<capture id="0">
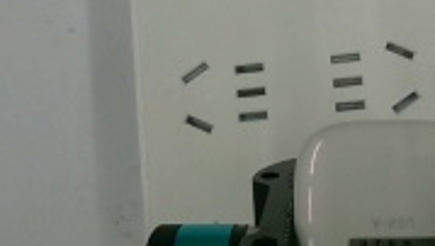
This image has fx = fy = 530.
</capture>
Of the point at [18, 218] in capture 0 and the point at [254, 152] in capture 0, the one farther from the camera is the point at [18, 218] in capture 0.
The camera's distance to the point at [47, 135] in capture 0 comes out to 18.1 cm.
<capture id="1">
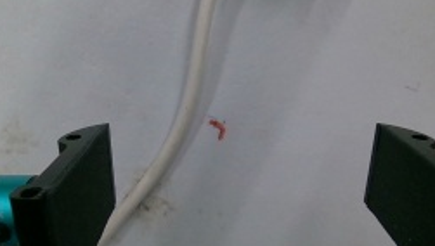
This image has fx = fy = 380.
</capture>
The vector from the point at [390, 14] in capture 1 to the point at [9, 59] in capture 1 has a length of 19.6 cm.
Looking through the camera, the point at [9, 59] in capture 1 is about 19.1 cm away.
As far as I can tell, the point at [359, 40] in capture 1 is 19.5 cm from the camera.
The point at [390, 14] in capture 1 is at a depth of 19.5 cm.
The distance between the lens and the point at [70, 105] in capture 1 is 19.3 cm.
